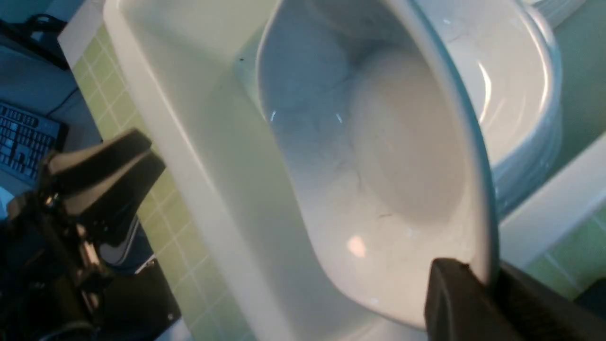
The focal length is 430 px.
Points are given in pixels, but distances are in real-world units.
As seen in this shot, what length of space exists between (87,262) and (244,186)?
5.33 inches

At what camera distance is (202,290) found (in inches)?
18.41

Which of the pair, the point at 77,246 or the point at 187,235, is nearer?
the point at 77,246

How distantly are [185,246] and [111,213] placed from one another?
153 millimetres

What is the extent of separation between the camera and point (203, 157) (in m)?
0.32

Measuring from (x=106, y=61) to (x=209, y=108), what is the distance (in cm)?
38.9

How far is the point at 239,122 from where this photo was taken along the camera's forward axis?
1.317ft

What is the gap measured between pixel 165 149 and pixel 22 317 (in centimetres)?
17.0

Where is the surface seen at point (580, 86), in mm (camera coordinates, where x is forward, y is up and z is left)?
(295, 63, -185)

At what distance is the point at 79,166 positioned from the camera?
1.170 feet

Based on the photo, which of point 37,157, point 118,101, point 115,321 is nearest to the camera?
point 115,321

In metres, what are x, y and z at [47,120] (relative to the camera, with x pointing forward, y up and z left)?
(0.919, 0.125, 0.562)

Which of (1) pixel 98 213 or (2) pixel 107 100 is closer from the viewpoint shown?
(1) pixel 98 213

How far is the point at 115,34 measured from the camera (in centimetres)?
39.9

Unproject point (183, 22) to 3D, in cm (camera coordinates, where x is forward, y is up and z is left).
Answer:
(43.8, 15.8, 12.9)

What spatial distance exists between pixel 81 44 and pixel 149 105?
1.584ft

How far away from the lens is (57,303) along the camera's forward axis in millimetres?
344

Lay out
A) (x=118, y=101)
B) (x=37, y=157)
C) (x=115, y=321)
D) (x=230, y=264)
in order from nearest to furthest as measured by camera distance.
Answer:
(x=230, y=264), (x=115, y=321), (x=118, y=101), (x=37, y=157)

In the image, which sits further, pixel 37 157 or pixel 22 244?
pixel 37 157

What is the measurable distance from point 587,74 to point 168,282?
0.45m

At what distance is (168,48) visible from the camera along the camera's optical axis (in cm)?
41.9

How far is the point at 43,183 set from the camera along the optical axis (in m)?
0.35

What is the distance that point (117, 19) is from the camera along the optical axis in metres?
0.40
